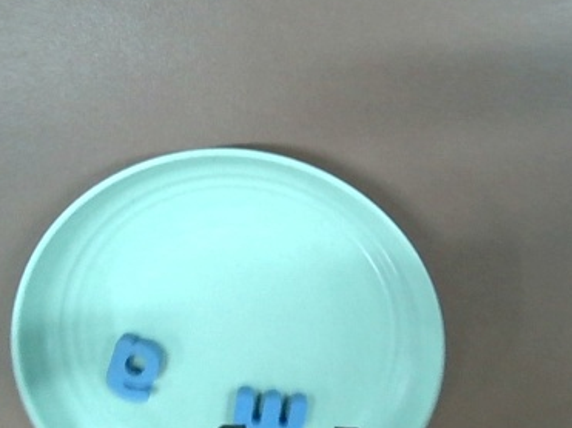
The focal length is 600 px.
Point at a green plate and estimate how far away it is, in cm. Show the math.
Position in the image: (267, 277)
Edges: (11, 337), (439, 314)
Apparent size = sqrt((439 - 11)**2 + (337 - 314)**2) = 429 px
True size ~ 19.5 cm
Distance = focal length * true size / apparent size = 600 * 19.5 / 429 = 27.3 cm
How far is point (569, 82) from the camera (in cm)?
27.6
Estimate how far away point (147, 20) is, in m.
0.258
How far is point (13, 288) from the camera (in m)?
0.290
